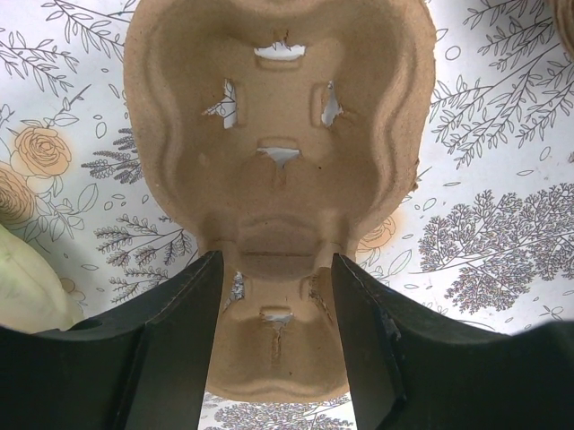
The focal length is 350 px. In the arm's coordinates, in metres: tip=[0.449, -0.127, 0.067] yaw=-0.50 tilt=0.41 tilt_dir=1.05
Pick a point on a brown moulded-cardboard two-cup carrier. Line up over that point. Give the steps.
Brown moulded-cardboard two-cup carrier: pixel (278, 217)
Spot straight below the gripper: (276, 260)
Offset right in the image ≈ 0.001 m
Offset up in the image ≈ 0.019 m
Image right, in the arm's axes = (cos(yaw), sin(yaw)) = (cos(-0.50), sin(-0.50)) = (0.878, -0.479)
Image up, in the arm's axes = (-sin(yaw), cos(yaw)) = (0.479, 0.878)
Move = offset right × image right + offset up × image up = 0.001 × (0.878, -0.479) + 0.019 × (0.479, 0.878) = (0.010, 0.016) m
Goal = tip + move = (0.449, -0.127) + (0.010, 0.016) = (0.459, -0.111) m
Length of the move = √(0.010² + 0.016²) = 0.019 m
Lined up before the move (within 0.02 m)? 0.019 < 0.02, so yes
